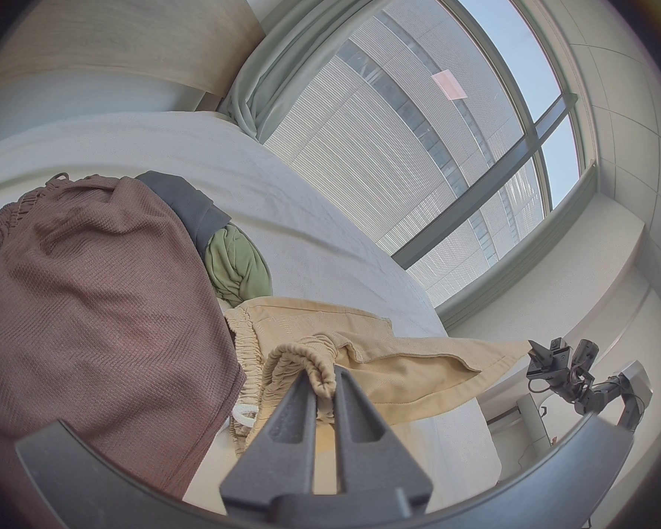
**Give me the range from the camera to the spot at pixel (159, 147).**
about 27.0 cm

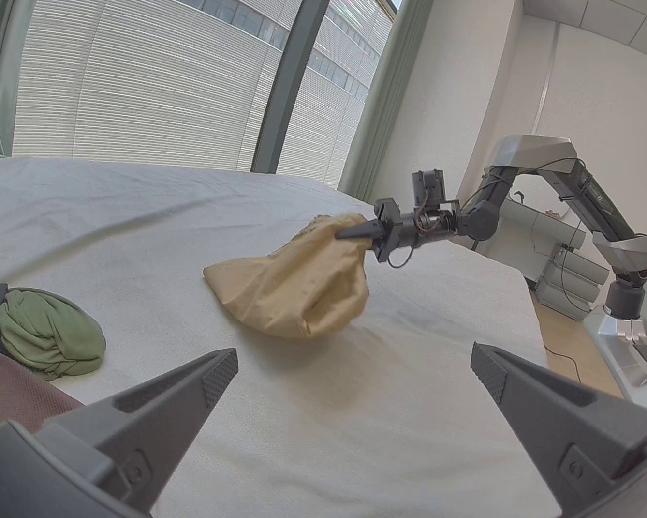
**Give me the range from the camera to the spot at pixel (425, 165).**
about 192.6 cm

